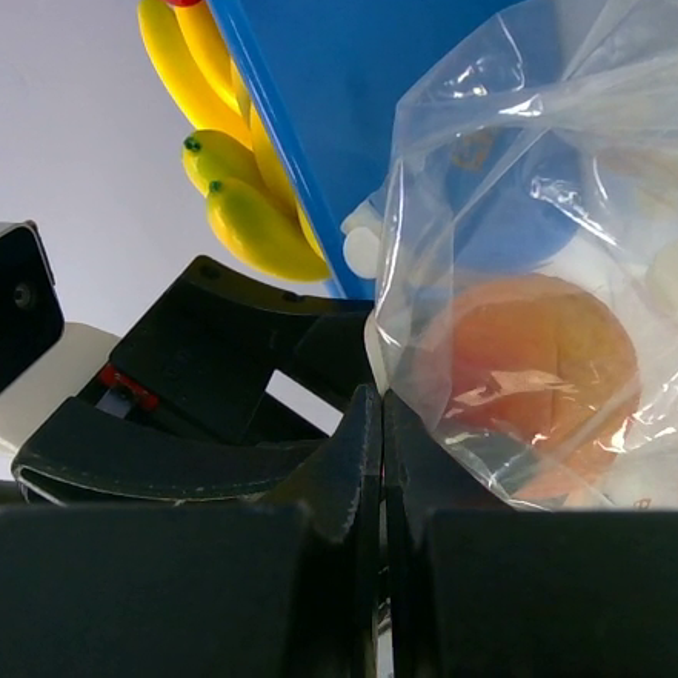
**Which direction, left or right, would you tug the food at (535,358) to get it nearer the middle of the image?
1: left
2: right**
1

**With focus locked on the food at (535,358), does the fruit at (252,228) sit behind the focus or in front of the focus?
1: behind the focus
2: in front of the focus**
1

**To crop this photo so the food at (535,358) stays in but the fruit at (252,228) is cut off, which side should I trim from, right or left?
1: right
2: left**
2

